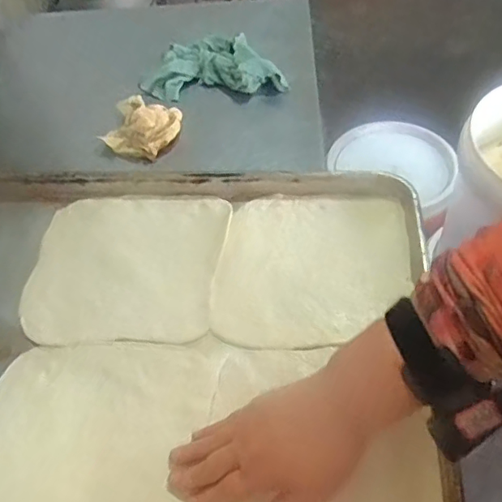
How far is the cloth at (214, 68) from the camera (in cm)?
78.4
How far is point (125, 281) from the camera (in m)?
0.555
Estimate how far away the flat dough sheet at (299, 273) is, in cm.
54.5
